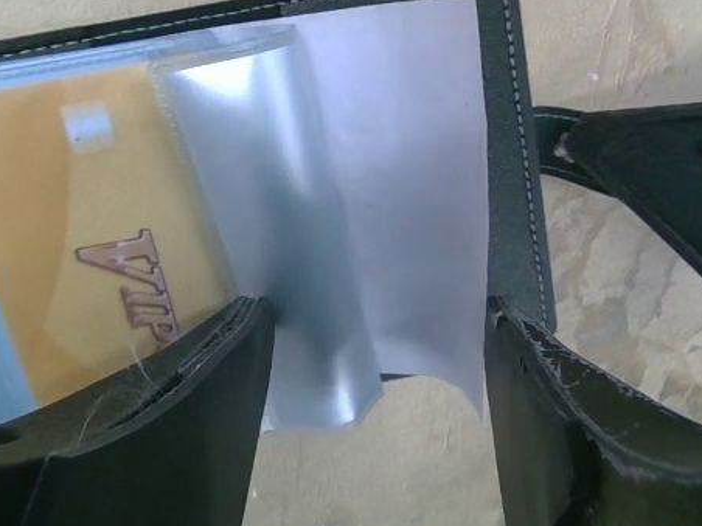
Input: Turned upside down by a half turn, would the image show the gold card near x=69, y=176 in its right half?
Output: yes
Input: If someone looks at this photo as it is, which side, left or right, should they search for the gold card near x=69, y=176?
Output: left
